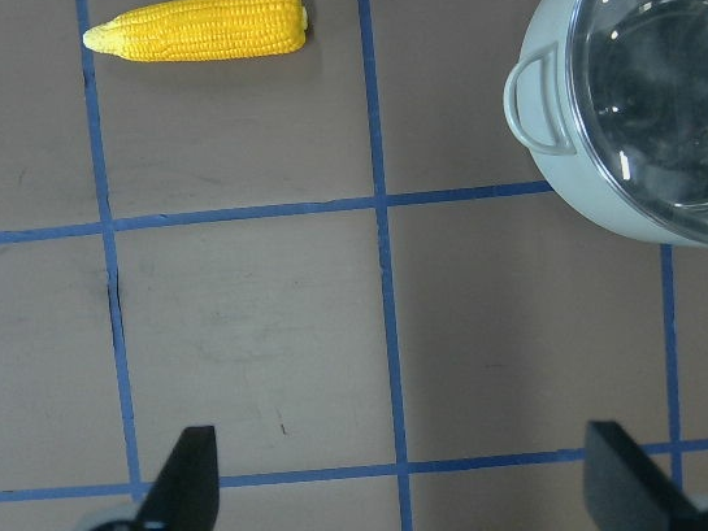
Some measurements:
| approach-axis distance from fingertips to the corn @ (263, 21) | 32.6 cm |
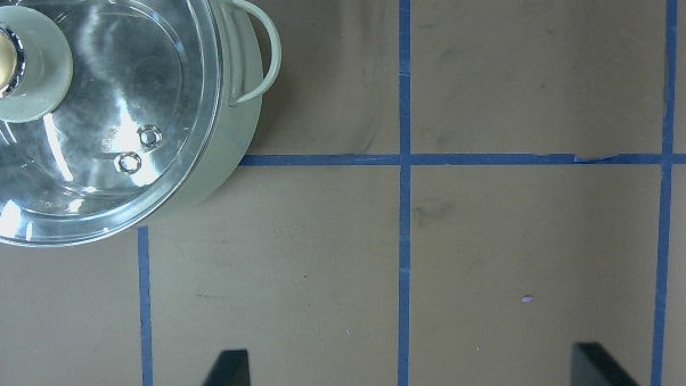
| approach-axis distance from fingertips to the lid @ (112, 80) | 25.6 cm |
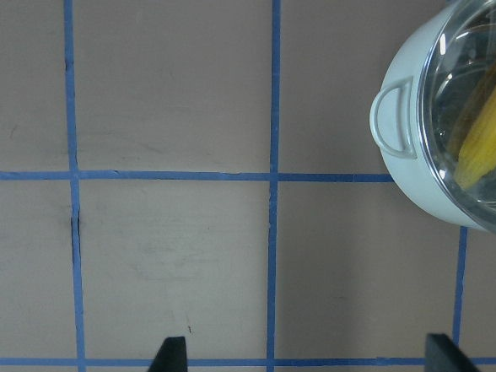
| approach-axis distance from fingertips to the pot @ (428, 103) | 19.3 cm |
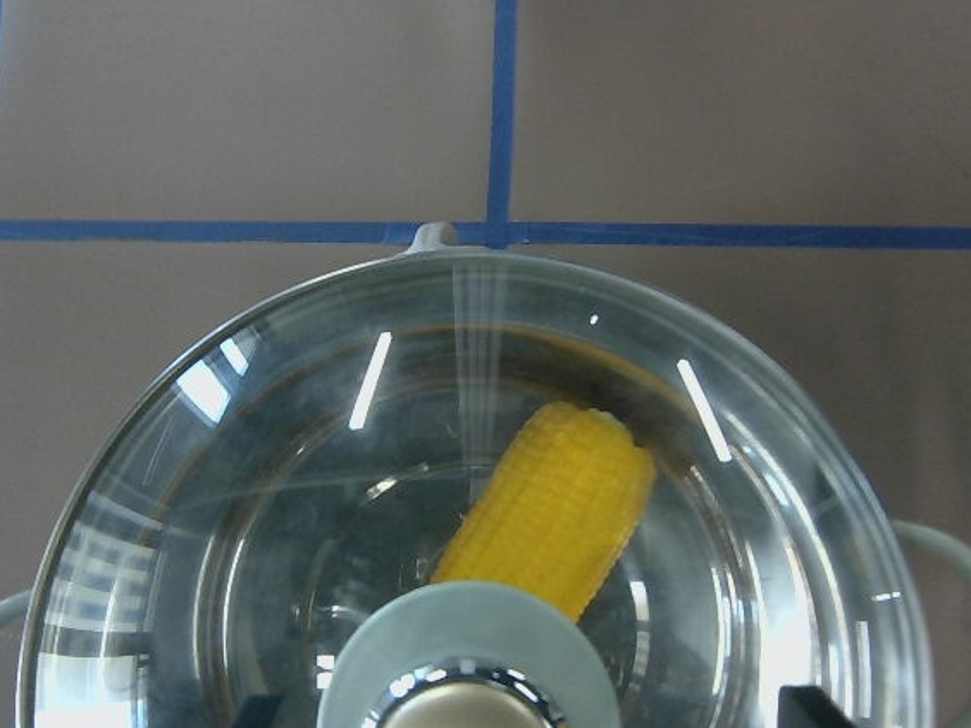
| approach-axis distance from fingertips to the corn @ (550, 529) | 9.6 cm |
